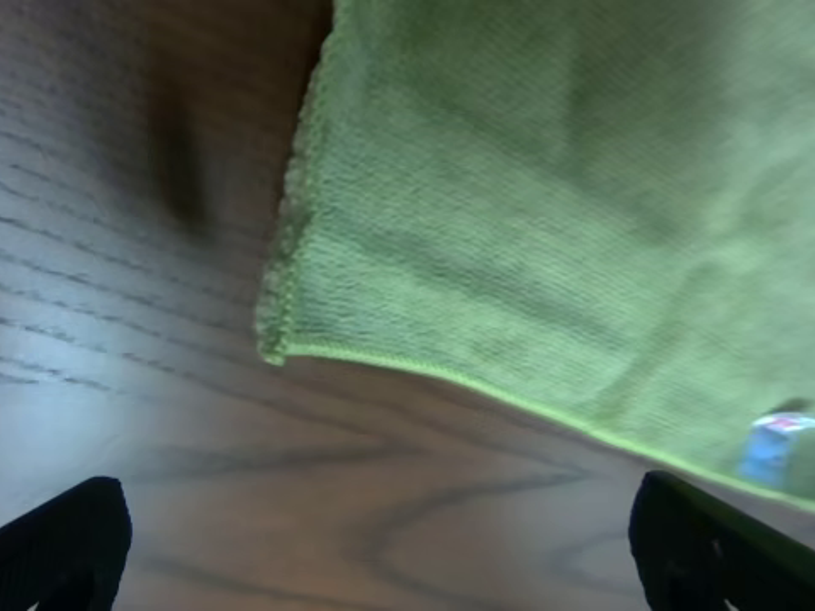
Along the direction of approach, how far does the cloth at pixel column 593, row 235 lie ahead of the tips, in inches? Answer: The along-axis distance from the fingertips to the cloth at pixel column 593, row 235 works out to 3.5 inches.
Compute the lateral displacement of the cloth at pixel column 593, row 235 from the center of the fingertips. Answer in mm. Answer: To line the gripper up with the cloth at pixel column 593, row 235, it needs to move 69 millimetres right.
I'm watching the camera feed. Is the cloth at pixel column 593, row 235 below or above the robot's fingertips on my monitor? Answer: In the camera image, the cloth at pixel column 593, row 235 is above the robot's fingertips.
